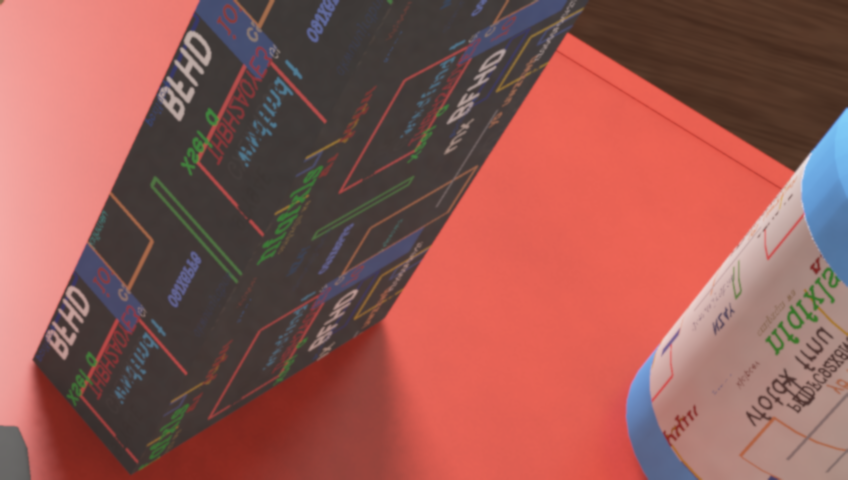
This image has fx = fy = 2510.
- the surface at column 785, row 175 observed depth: 0.759 meters
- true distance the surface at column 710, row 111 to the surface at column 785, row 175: 0.651 meters
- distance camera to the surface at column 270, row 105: 0.515 meters
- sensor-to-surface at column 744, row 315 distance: 0.625 meters
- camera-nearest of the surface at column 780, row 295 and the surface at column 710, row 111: The surface at column 780, row 295
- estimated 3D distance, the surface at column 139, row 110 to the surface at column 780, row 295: 0.183 meters
